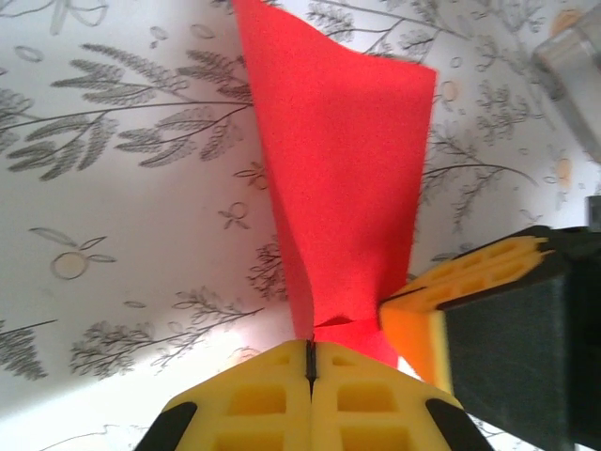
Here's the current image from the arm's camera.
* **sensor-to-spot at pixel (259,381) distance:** 7 cm
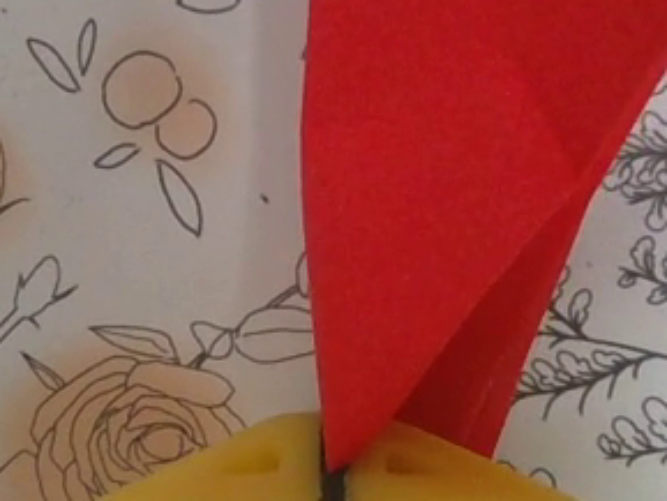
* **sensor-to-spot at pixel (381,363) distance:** 8 cm
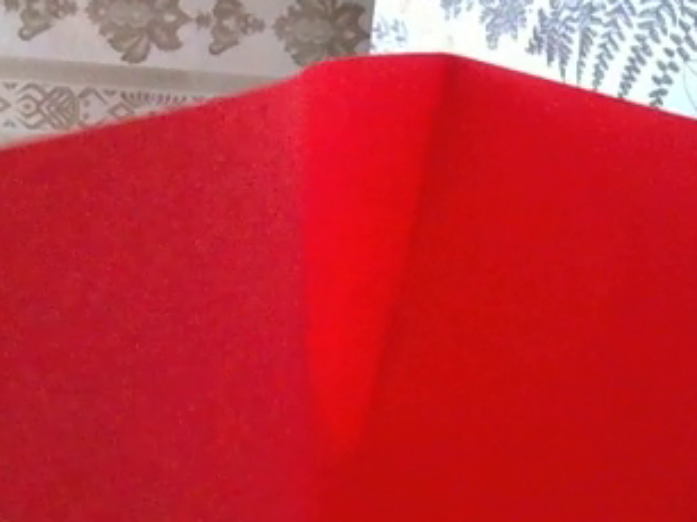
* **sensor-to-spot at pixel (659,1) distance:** 32 cm
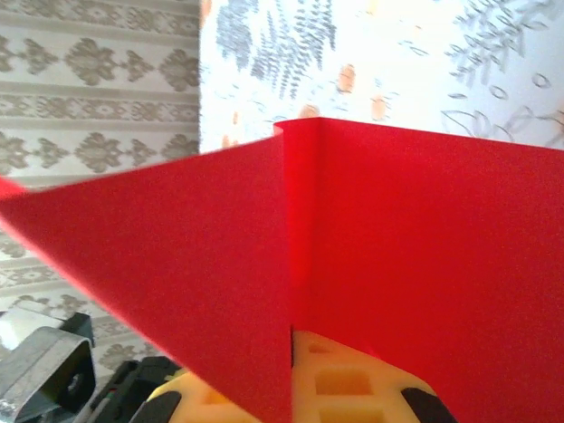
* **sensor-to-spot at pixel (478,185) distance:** 13 cm
